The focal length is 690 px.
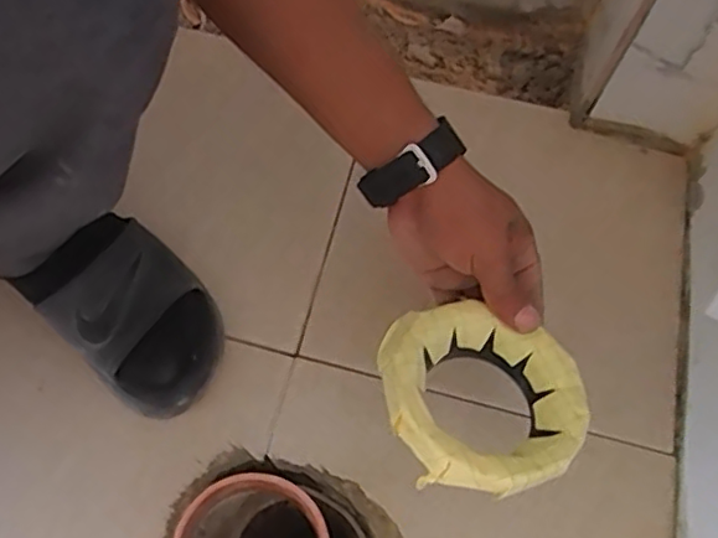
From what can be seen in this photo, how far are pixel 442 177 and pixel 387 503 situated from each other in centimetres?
23.9

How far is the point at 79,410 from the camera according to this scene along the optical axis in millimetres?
518

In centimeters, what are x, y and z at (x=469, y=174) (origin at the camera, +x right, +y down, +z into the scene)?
(6.8, -5.9, 43.5)

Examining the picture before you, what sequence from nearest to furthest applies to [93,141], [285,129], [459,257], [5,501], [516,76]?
[93,141]
[459,257]
[5,501]
[285,129]
[516,76]

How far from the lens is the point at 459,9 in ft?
2.31

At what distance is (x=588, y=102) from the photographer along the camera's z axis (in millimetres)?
623

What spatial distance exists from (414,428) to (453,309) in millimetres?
88

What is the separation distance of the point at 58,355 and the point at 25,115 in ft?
1.09

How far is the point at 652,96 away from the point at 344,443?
0.39 m

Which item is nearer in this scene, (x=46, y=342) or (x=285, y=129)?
(x=46, y=342)

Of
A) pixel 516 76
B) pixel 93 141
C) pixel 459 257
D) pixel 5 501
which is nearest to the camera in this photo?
pixel 93 141

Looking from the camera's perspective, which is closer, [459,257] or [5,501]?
[459,257]

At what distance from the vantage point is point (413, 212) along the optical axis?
44.1cm

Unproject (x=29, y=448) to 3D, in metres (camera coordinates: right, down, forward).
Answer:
(-0.248, 0.135, 0.506)

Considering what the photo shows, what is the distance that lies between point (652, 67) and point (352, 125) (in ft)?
0.93

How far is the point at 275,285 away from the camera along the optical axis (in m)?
0.58

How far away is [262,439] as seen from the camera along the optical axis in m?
0.52

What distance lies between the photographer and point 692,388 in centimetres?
53.4

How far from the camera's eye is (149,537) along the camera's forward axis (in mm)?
485

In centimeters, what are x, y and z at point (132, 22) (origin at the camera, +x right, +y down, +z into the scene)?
(-7.3, -7.9, 21.9)

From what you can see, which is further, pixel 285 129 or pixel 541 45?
pixel 541 45

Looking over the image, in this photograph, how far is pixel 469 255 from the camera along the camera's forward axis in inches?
17.15

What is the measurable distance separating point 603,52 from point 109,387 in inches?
18.83
